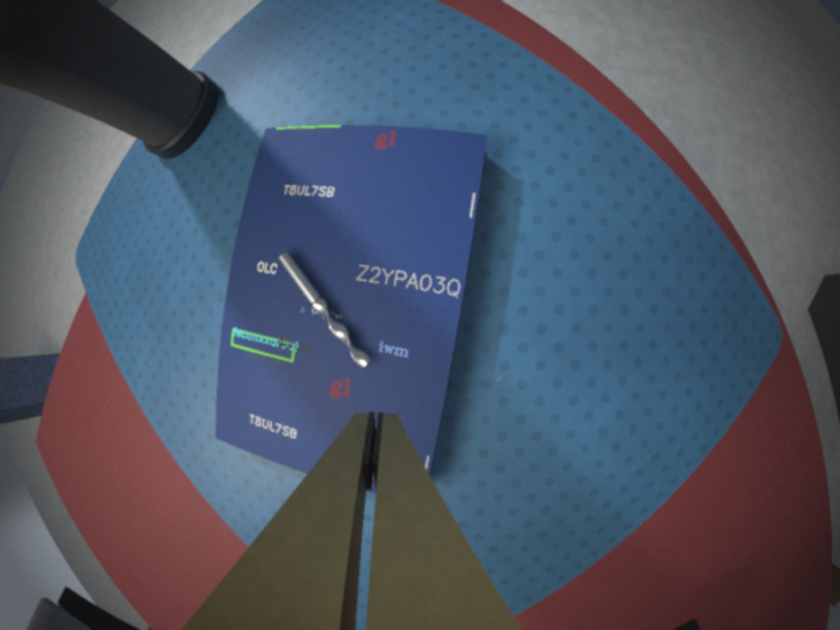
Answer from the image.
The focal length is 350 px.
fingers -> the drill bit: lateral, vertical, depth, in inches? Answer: left: 1.5, up: 0.3 and forward: 3.5
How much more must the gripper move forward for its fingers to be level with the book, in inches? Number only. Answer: 3.8
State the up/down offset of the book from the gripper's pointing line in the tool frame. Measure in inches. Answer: up: 0.9
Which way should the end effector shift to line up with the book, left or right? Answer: left
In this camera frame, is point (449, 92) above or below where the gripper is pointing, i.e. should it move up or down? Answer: up
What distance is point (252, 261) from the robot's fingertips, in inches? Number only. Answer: 5.8
